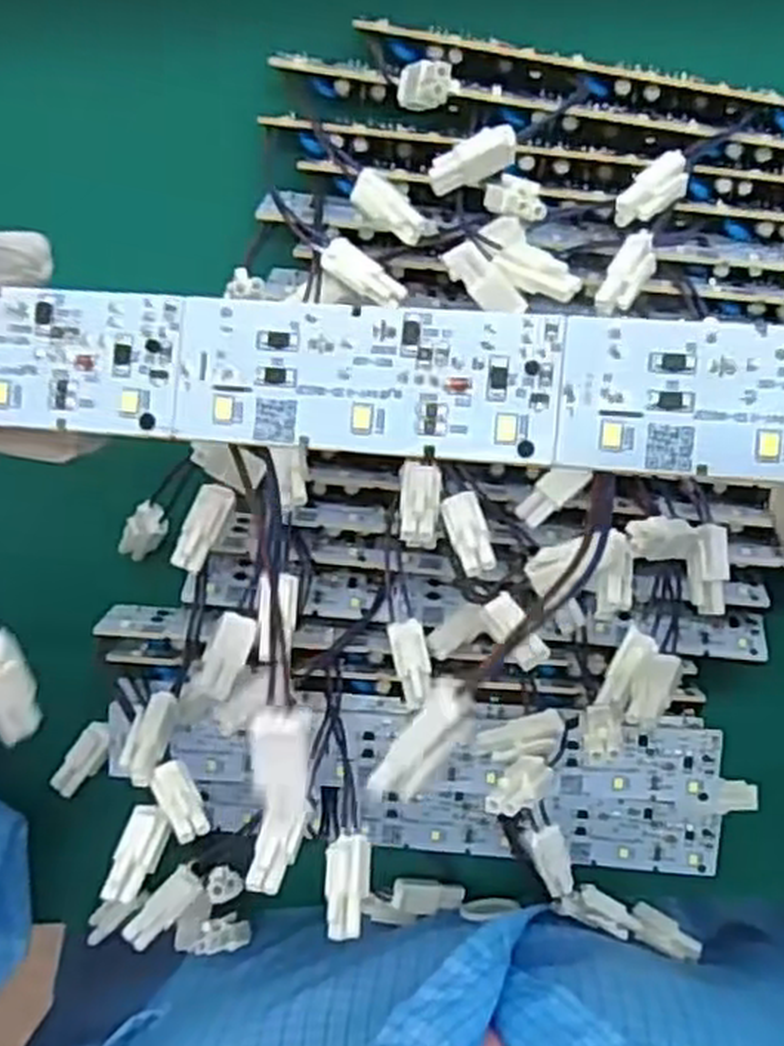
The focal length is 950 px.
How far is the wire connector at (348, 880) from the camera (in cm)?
25.5
